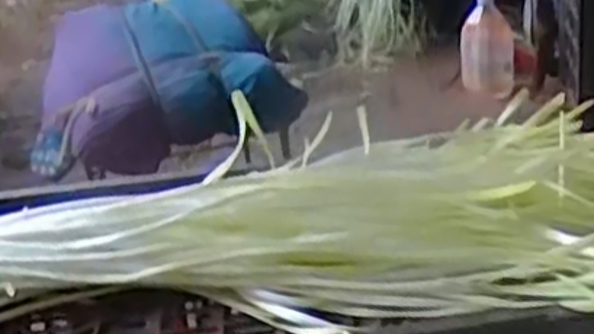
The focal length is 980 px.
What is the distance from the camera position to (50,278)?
0.668 metres

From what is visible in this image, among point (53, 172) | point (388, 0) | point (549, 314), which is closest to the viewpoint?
point (549, 314)

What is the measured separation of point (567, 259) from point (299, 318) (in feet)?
0.582

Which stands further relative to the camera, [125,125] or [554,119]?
[125,125]

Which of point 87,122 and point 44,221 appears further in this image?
point 87,122

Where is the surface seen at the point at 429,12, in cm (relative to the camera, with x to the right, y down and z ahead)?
(31.4, -36.7, 233.0)

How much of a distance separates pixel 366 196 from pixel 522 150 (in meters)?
0.129

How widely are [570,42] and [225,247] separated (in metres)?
1.143

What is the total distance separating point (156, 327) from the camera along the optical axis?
661 mm

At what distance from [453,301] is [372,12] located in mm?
1680

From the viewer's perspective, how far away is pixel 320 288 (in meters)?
0.654

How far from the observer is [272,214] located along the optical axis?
2.245 feet

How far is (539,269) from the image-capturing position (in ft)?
2.055

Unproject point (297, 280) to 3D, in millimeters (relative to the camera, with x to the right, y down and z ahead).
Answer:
(0, 76, 655)

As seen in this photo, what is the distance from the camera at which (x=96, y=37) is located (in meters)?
1.255

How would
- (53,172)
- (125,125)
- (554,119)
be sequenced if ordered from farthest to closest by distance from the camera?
(53,172), (125,125), (554,119)

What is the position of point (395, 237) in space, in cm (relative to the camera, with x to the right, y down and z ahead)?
(6.7, 4.8, 66.8)

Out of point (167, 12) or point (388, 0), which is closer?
point (167, 12)

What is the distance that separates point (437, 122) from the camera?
6.259 feet

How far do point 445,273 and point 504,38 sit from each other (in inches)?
52.73

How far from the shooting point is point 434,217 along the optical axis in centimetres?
67.4

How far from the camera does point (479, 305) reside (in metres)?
0.635

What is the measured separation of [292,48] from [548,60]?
2.210 ft
